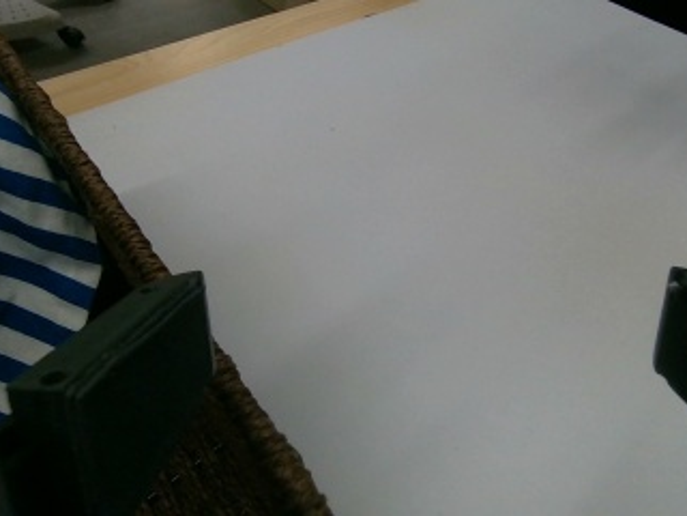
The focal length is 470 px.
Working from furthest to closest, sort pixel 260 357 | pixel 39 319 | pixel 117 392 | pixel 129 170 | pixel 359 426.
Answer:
pixel 129 170
pixel 260 357
pixel 359 426
pixel 39 319
pixel 117 392

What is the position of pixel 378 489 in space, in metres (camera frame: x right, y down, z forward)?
(0.016, 0.102, 0.204)

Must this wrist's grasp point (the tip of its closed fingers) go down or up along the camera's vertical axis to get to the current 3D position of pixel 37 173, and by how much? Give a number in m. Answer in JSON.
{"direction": "up", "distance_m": 0.039}

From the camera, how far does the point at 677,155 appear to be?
0.358 metres

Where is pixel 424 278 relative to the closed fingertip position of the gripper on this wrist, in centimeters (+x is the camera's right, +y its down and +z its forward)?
(2.9, 0.5, 16.4)

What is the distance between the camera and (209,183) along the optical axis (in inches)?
12.76

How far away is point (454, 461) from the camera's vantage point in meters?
0.211

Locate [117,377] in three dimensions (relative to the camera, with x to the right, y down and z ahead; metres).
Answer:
(-0.030, 0.016, 0.065)

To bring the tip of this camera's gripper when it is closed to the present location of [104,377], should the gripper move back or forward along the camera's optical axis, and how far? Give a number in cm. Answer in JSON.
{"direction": "back", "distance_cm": 4.9}

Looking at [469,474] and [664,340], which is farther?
[469,474]

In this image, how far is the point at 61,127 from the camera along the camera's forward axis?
16.5 centimetres

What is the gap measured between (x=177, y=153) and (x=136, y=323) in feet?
0.967

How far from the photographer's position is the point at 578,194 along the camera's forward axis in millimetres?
326

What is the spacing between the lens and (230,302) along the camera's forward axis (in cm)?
26.5

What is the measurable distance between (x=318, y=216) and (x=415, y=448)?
15.6 centimetres

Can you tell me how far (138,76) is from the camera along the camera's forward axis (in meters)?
0.437

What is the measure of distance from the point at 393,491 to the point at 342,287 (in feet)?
0.369

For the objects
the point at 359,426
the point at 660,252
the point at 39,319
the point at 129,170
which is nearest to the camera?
the point at 39,319

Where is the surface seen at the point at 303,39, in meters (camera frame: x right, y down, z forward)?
(-0.037, -0.209, 0.450)

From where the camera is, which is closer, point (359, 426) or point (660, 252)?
point (359, 426)

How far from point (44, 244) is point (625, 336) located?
0.290m

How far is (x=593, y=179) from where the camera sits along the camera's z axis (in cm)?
33.7

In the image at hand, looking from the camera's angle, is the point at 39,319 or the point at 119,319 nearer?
the point at 119,319

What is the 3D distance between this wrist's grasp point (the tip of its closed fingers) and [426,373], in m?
0.139

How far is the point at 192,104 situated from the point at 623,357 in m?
0.354

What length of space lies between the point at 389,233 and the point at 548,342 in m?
0.116

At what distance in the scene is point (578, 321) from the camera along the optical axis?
0.259m
